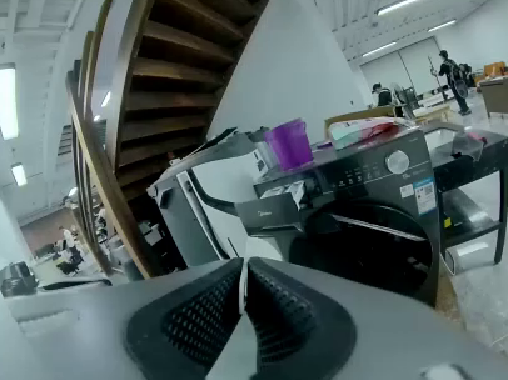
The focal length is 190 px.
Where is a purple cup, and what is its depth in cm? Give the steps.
Location: (288, 144)
Opposite edges: (271, 151), (308, 139)
Size in the image = √((308 − 271)² + (151 − 139)²) = 39 px
True size ≈ 14.8 cm
Distance from the camera = focal length × true size / size in the image = 190 × 14.8 / 39 = 72.1 cm
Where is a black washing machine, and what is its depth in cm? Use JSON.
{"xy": [379, 214], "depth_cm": 48.5}
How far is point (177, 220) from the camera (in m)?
1.05
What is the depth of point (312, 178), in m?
0.59
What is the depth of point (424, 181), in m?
0.43
